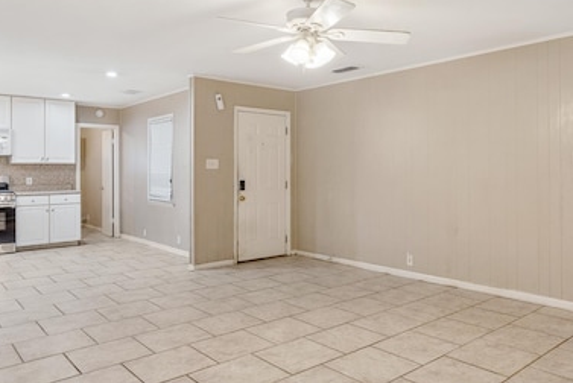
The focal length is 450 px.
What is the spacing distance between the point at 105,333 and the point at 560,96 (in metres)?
4.42

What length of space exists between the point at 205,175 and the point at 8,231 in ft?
11.7

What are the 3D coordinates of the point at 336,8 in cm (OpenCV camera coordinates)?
(31, -110, 262)

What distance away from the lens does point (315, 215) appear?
21.6 feet

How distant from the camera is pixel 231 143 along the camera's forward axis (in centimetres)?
624

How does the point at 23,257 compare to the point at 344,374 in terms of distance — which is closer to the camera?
the point at 344,374

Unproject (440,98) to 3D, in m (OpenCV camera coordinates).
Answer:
(1.75, -1.06, 4.89)

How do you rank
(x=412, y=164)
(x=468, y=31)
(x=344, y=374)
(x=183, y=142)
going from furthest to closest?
(x=183, y=142), (x=412, y=164), (x=468, y=31), (x=344, y=374)

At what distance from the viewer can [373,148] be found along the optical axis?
225 inches

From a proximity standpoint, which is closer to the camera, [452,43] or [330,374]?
[330,374]

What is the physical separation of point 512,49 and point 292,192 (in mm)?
3704

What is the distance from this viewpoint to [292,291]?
16.0 ft

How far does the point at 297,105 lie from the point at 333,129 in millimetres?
888

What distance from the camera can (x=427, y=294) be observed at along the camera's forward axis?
4607 mm

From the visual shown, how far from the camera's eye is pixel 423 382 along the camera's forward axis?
8.91ft

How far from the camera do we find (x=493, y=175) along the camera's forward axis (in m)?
4.43

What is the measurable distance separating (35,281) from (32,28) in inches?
117

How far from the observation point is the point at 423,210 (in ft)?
16.8

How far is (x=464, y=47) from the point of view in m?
4.38

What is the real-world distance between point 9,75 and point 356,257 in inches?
201

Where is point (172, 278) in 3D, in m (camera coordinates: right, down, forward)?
(-1.32, 1.03, 5.52)

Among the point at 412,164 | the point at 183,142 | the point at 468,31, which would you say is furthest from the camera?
the point at 183,142

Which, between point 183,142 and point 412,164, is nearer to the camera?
point 412,164
